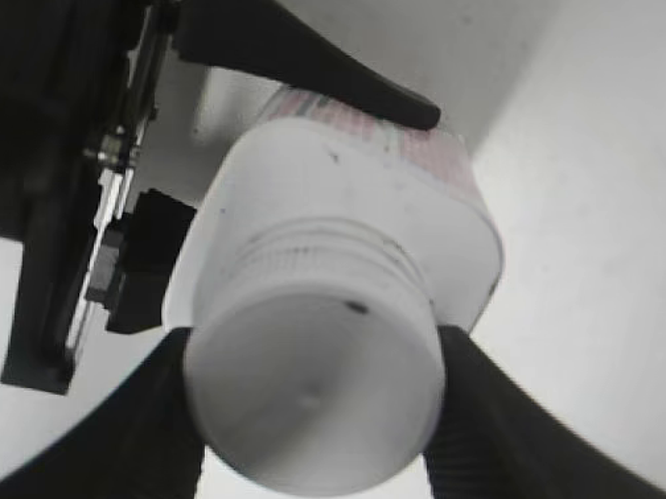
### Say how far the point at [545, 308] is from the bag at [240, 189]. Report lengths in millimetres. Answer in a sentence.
I'd need a view that shows the bag, and this one doesn't.

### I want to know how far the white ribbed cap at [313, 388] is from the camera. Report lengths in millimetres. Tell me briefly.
About 93 millimetres from the camera.

